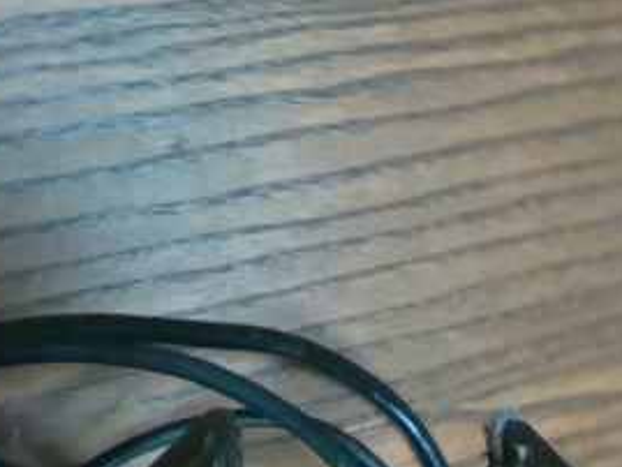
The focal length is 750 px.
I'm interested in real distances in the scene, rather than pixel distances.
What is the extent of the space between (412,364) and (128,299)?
64 mm

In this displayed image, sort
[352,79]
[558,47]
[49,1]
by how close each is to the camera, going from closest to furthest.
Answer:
1. [49,1]
2. [352,79]
3. [558,47]

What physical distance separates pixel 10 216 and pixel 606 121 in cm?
14.8

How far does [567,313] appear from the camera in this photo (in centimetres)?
18.7

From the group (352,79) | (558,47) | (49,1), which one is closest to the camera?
(49,1)

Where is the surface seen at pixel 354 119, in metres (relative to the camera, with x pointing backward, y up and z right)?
(-0.170, 0.026, 0.010)

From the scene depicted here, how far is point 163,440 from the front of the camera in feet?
0.492

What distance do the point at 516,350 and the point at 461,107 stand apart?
6.1cm

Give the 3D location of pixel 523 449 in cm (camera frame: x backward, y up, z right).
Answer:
(-8.2, -2.4, 2.3)

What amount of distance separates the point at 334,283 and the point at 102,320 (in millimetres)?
48

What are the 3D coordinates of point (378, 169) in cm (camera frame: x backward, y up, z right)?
(-17.1, 1.5, 1.6)

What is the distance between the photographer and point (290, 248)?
0.162m

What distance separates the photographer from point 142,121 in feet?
0.501

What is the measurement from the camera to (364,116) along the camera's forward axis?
0.170 m

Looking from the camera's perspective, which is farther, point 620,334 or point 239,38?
point 620,334

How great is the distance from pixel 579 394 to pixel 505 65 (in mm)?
85

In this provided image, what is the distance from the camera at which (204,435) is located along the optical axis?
0.086 m

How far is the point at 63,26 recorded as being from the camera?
0.148 metres

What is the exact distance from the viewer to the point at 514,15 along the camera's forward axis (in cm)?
18.7

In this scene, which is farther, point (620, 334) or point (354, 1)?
point (620, 334)

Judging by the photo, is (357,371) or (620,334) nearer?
(357,371)

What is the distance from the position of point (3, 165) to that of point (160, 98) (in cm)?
3.2

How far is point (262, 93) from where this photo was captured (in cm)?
16.2
